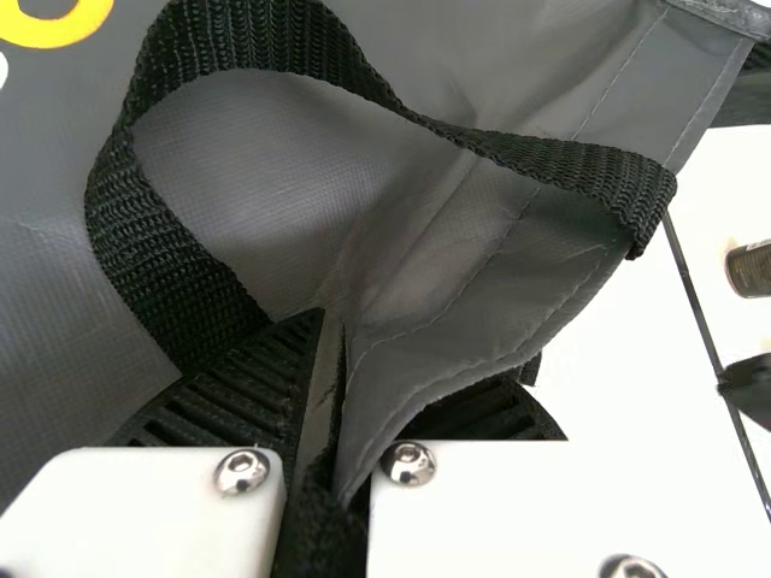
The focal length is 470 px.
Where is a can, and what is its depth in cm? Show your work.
Pixel: (748, 264)
Endpoints: (748, 245), (748, 296)
Span in pixels = 296 − 245 = 51 px
True span ≈ 6.0 cm
Distance from the camera = focal length × true span ÷ span in pixels = 470 × 6.0 ÷ 51 = 55.3 cm
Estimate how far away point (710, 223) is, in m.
0.54
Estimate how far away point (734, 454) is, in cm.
46.9
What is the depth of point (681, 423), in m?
0.44
